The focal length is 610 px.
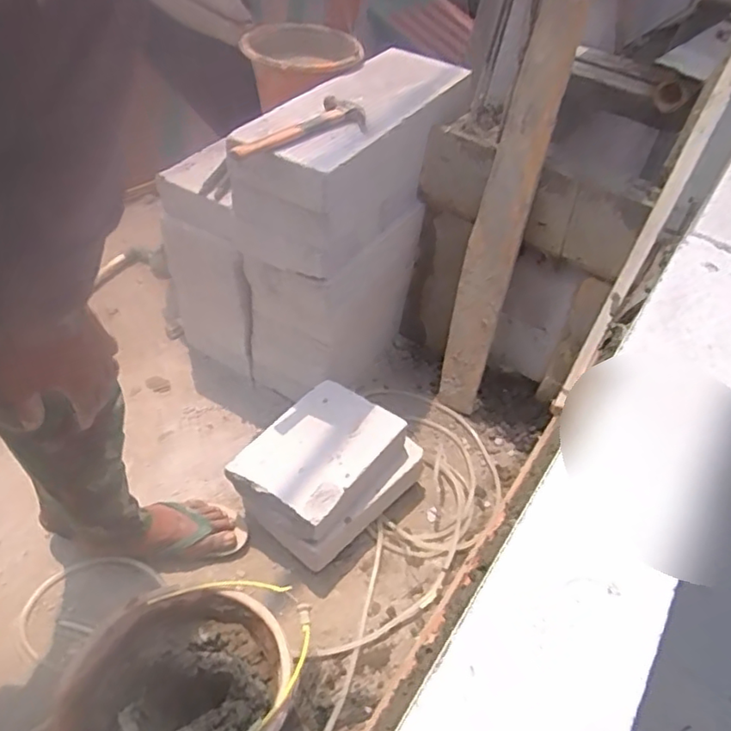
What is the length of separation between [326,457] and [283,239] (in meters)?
0.397

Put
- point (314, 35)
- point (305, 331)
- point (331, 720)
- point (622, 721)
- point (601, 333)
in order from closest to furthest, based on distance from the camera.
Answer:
point (622, 721) < point (601, 333) < point (331, 720) < point (305, 331) < point (314, 35)

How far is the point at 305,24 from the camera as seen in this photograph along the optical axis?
1.387 m

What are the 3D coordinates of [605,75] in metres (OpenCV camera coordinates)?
(0.539, -0.654, 1.434)

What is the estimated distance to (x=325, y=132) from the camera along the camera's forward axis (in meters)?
1.058

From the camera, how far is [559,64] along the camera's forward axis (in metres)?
1.128

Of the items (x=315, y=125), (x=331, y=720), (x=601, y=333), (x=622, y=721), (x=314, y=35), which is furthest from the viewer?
(x=314, y=35)

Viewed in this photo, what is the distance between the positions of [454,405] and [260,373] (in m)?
0.458

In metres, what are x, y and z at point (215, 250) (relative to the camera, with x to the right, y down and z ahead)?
(-0.306, -0.231, 1.230)

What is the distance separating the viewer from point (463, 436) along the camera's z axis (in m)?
1.381

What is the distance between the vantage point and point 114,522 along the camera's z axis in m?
0.958

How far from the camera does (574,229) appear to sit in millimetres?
1226

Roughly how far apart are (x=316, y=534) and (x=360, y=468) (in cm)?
14.2

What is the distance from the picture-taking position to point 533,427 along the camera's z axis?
56.01 inches

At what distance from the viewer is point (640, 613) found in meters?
0.279

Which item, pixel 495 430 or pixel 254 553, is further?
pixel 495 430

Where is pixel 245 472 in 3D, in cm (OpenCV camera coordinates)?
(-21.5, 19.1, 106.9)

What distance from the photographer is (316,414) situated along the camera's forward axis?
46.19 inches

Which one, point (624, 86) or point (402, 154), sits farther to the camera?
point (624, 86)

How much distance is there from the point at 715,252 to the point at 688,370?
0.158 metres

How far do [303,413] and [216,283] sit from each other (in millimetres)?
366

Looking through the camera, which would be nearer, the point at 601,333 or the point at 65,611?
the point at 601,333

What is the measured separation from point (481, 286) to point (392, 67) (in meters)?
0.480
